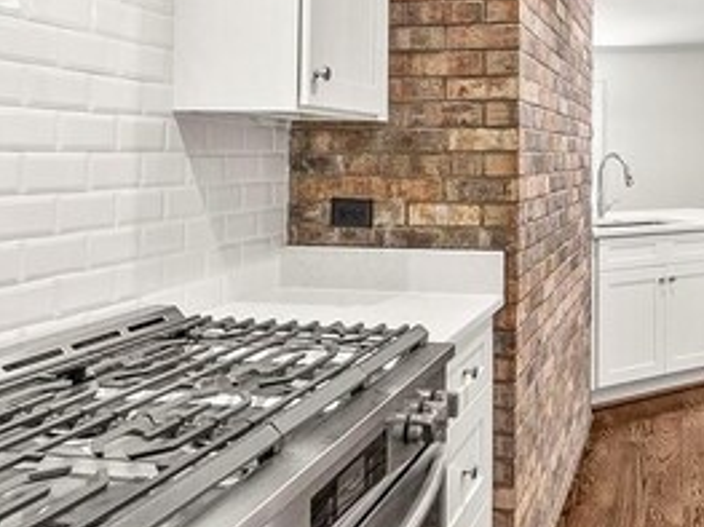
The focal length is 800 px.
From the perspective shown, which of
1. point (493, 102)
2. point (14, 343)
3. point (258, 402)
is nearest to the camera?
point (258, 402)

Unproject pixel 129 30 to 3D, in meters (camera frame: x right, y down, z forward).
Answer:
(-0.44, -0.49, 1.77)

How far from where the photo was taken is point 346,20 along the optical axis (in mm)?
1896

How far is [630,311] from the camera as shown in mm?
3935

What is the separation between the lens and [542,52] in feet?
7.58

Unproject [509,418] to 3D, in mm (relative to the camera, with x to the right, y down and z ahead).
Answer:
(414, 397, 2112)

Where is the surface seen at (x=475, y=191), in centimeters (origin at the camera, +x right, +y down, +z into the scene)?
(32, -19, 208)

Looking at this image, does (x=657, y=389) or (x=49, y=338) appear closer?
(x=49, y=338)

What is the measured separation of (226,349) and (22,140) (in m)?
0.50

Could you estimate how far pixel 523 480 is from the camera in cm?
220

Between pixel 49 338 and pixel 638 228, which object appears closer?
pixel 49 338

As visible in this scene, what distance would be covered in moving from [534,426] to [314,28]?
1267mm

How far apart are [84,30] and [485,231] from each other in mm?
1010

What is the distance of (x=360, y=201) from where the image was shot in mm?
2238

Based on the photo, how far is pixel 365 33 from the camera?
6.48 ft

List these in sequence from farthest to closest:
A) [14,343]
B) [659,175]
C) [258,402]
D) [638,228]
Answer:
[659,175]
[638,228]
[14,343]
[258,402]

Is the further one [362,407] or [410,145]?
[410,145]

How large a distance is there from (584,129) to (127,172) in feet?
7.15

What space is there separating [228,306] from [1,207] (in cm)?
64

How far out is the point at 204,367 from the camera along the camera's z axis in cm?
143

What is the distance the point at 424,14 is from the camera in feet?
6.84

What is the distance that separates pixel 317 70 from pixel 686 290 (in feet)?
9.96

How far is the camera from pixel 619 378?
3.95 meters
